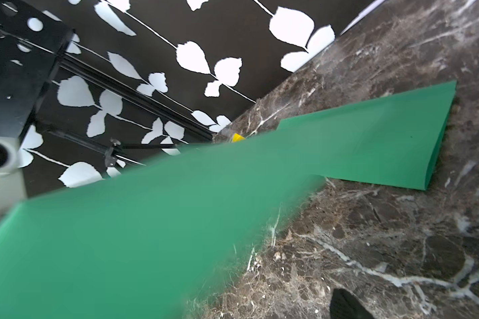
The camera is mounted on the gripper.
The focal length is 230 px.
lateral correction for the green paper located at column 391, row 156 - right 6.4 in
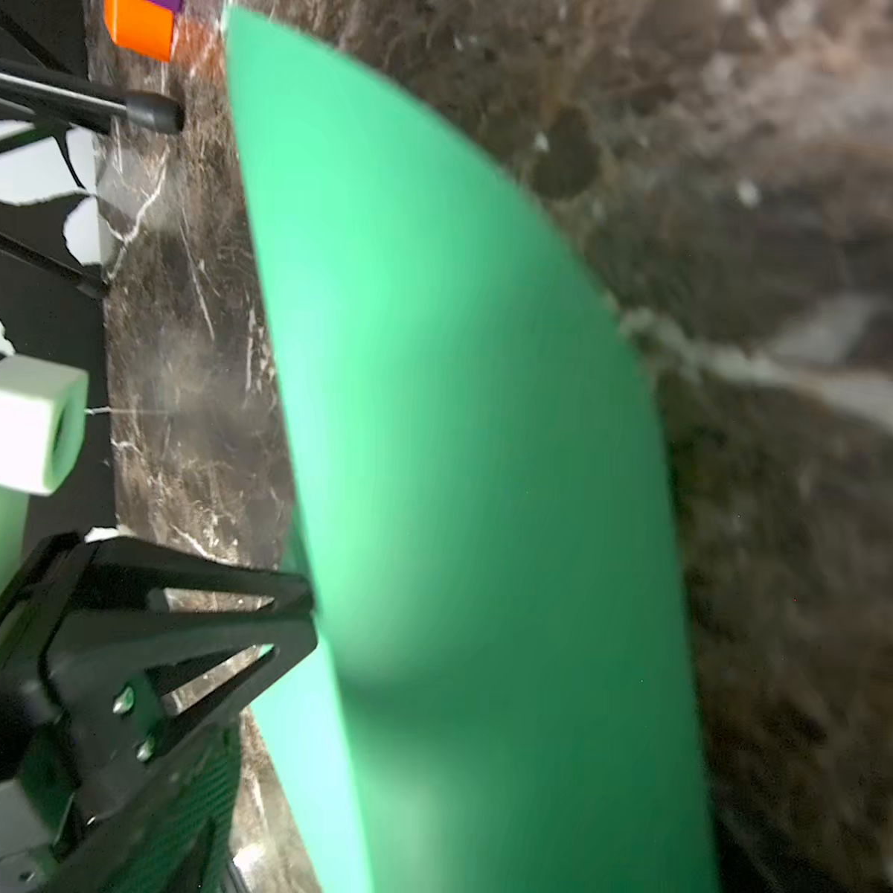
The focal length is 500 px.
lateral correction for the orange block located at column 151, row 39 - left 6.3 in
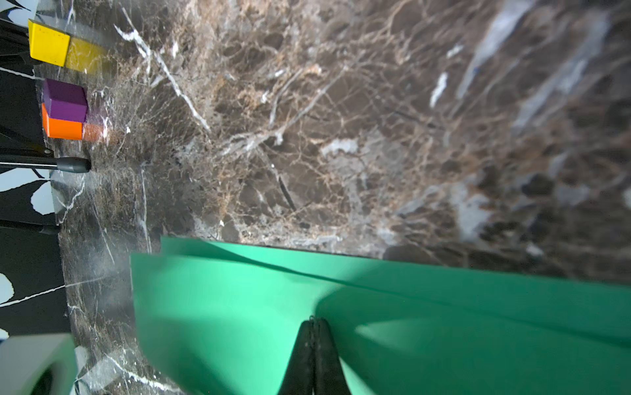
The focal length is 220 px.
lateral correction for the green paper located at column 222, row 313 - left 2.2 in
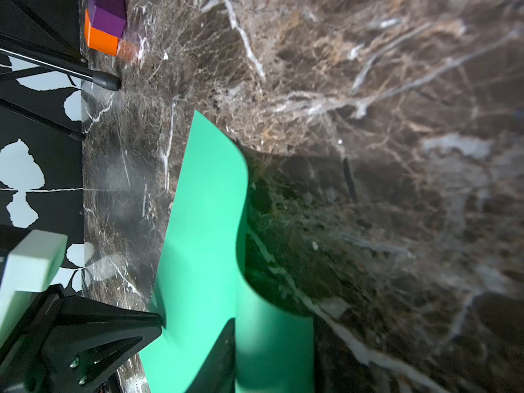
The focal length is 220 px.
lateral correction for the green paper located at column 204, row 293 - left 1.8 in
